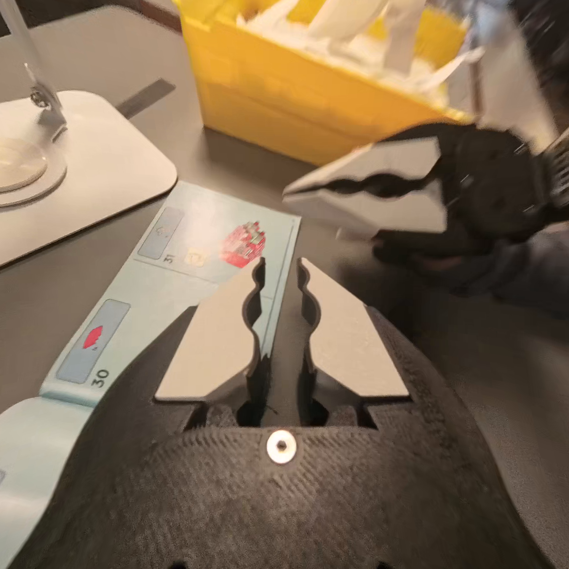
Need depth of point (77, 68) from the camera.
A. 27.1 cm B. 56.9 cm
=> A
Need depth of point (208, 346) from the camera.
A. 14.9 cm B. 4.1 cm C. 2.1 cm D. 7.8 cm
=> D
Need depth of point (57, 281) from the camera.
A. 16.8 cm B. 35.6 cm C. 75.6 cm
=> A
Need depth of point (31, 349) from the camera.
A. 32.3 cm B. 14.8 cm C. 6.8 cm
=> B
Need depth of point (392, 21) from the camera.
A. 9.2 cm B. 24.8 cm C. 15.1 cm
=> B
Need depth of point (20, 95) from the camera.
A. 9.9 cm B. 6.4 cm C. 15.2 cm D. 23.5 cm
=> D
